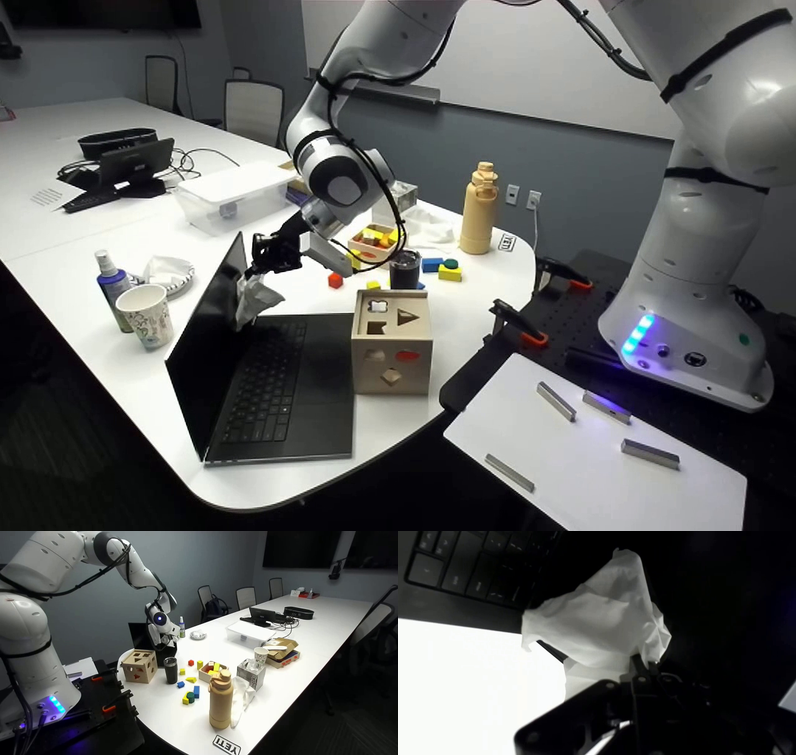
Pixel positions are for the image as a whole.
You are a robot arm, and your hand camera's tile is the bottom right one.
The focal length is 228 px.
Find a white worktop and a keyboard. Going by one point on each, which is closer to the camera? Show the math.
White worktop: pixel (469, 686), depth ~ 23.5 cm
Keyboard: pixel (469, 571), depth ~ 17.7 cm
Compare the depths: 17.7 < 23.5
Closer to the camera: keyboard
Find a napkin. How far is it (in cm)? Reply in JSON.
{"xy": [597, 624], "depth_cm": 16.7}
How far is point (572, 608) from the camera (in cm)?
16.8
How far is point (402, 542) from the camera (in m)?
0.140
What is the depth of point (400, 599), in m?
0.153
